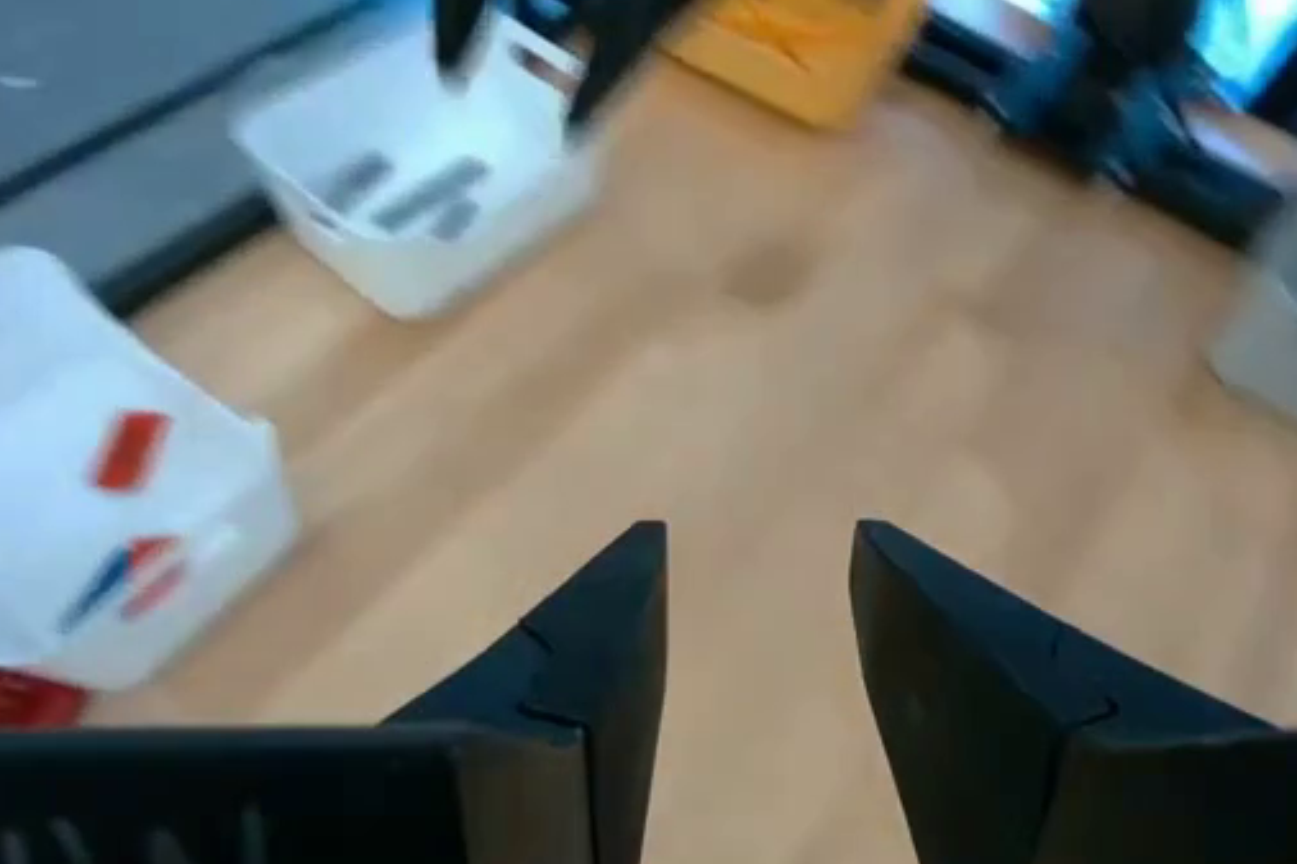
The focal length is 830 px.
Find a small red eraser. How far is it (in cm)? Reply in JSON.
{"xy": [121, 470], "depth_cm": 43.5}
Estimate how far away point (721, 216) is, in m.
0.59
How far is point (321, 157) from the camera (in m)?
0.54
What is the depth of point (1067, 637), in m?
0.07
